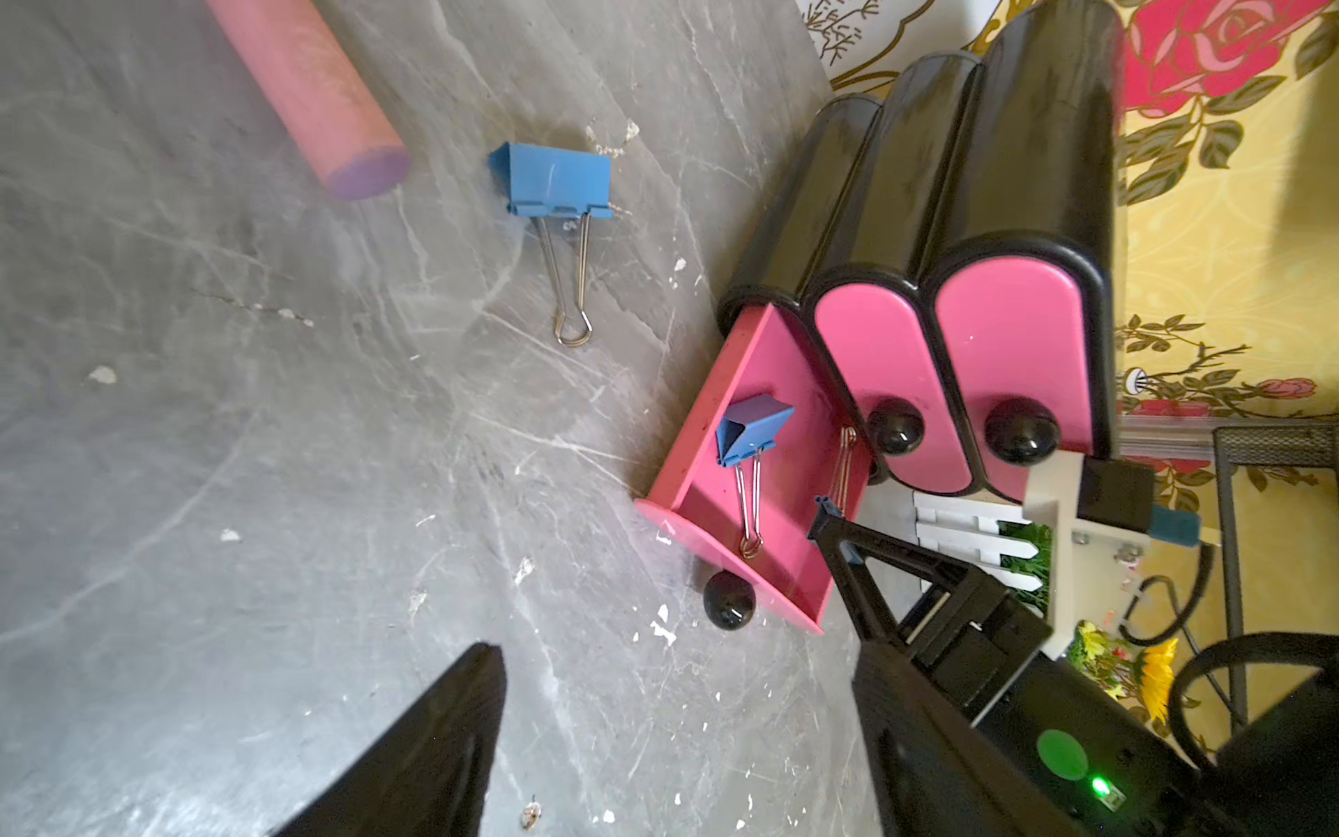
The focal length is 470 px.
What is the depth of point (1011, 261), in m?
0.178
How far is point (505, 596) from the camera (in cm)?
20.1
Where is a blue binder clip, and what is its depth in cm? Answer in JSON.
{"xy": [555, 181], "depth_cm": 19.9}
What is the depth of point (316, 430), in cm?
15.4
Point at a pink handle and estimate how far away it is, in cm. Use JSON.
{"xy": [286, 44], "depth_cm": 12.5}
